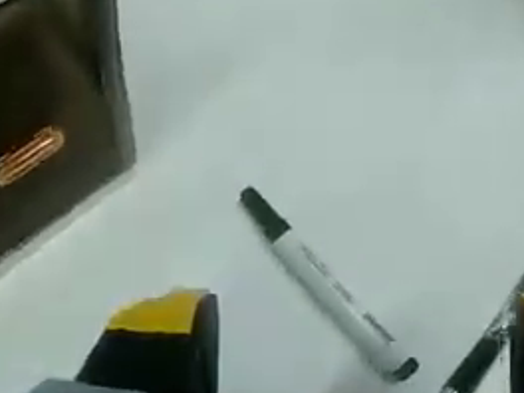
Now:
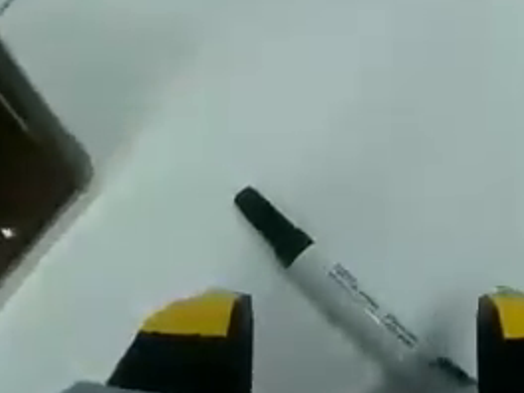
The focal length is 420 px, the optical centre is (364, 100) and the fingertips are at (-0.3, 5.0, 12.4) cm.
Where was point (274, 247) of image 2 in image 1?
[267, 230]
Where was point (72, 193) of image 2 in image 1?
[115, 174]
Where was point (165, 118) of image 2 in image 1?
[193, 129]
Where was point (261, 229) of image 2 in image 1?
[258, 219]
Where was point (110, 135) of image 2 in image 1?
[147, 135]
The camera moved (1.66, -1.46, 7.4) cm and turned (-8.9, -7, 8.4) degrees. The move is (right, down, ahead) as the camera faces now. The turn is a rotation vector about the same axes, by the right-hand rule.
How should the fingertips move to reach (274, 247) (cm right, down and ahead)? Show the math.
In image 1: (267, 230)
Lens distortion: small
Without the rotation = (267, 230) rotated by (8.9, 7, -8.4) degrees = (336, 168)
Disparity in y = 168 − 247 = -79 px
Pixels from centre = 168 − 100 = 68 px
Depth = (focal length × move down − pixels from centre × move ahead) ÷ disparity = (420 × (-1.46) − 68 × 7.4) ÷ (-79) = (-613.2 − 503.2) ÷ (-79) = -1116.4 ÷ (-79) = 14.1 cm
Right of the camera ≈ -3.2 cm
Down from the camera ≈ 5.2 cm
Offset = (right, down, depth) − fingertips = (-3.2, 5.2, 14.1) − (-0.3, 5.0, 12.4) = (-2.9, 0.2, 1.7) cm
Between the fingers? no
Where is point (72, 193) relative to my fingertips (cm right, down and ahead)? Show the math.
In image 1: (115, 174)
Lens distortion: too large to triangulate
Depth ≈ 13.4 cm
Right of the camera ≈ -11.6 cm
Down from the camera ≈ 3.7 cm
Offset = (right, down, depth) − fingertips = (-11.6, 3.7, 13.4) − (-0.3, 5.0, 12.4) = (-11.3, -1.3, 1.0) cm
Between the fingers? no
